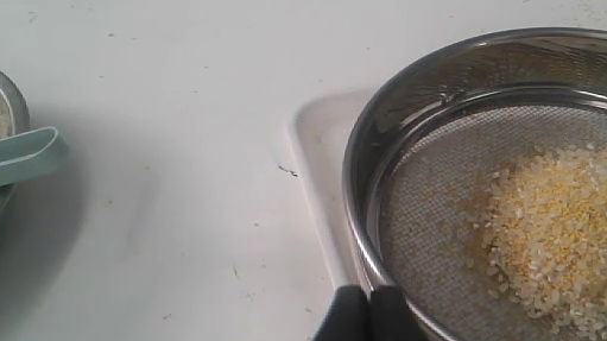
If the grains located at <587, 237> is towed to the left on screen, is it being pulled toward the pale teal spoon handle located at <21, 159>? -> yes
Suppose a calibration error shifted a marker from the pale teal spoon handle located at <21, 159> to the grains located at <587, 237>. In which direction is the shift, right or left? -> right
